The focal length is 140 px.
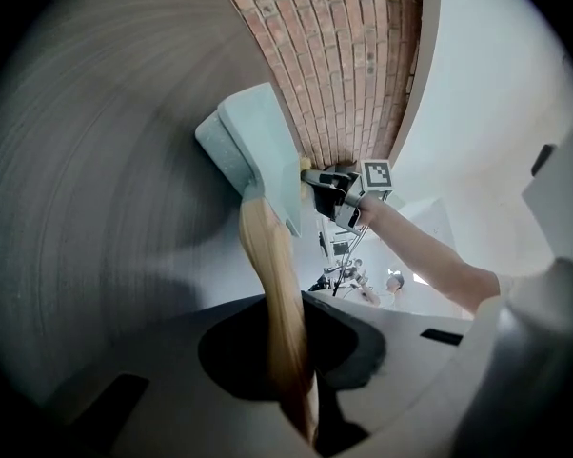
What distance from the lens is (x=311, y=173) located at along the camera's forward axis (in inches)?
11.28

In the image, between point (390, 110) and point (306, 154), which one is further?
point (306, 154)

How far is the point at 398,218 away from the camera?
0.246 m

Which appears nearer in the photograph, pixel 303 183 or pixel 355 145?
pixel 303 183

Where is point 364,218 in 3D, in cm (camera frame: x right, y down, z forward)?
(15.6, -2.0, 27.0)

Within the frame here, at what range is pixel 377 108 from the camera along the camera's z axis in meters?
0.576

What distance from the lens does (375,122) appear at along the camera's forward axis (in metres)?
0.675

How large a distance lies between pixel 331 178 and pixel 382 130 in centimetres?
89.8

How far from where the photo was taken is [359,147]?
2.931 feet

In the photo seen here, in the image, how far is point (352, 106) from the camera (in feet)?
1.914

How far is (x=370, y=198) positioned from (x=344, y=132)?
2.541 feet

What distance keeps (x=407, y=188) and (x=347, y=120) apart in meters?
1.084

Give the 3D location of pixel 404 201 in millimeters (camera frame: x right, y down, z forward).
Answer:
(1219, -278, 1240)

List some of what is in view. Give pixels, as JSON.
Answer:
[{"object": "pan", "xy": [255, 142]}]

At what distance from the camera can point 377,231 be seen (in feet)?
0.882

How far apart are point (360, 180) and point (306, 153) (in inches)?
32.46

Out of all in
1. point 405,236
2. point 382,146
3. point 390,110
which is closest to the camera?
point 405,236

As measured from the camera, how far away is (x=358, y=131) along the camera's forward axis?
2.487 feet
